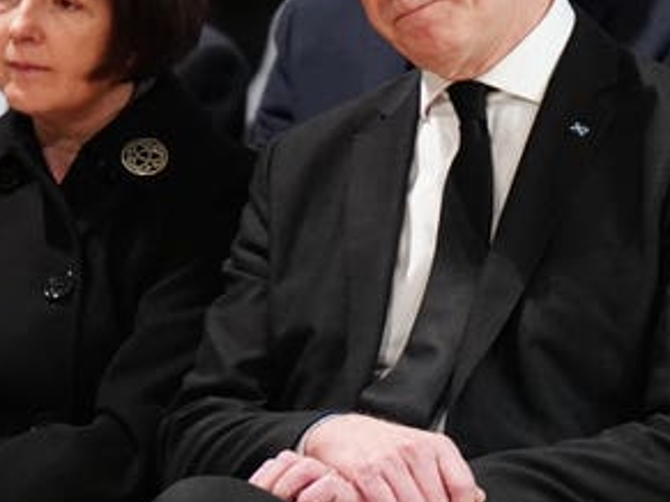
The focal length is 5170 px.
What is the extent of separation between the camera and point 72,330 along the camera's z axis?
7.74m

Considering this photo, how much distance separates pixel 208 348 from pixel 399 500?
0.91m

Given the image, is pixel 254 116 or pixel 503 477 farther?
pixel 254 116

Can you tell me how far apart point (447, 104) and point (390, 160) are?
117 mm

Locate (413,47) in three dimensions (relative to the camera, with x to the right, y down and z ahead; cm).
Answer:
(11, -29, 737)

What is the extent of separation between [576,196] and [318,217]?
51cm

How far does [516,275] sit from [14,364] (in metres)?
0.99

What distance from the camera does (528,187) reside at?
7.19 m

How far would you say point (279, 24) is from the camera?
406 inches

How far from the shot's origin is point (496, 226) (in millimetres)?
7215

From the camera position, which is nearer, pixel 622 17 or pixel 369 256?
pixel 369 256

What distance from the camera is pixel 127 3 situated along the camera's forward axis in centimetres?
790

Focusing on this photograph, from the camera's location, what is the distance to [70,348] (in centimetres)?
773

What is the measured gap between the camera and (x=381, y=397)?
709cm

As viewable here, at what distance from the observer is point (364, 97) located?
306 inches

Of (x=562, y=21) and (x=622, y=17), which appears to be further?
(x=622, y=17)

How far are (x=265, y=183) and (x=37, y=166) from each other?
45cm

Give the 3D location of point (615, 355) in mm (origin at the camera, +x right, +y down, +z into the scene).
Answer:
(383, 143, 7041)

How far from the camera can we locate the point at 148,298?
25.5 feet

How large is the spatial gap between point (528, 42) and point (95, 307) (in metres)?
0.83

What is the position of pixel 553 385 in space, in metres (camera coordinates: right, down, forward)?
(0.30, 0.18, 7.04)
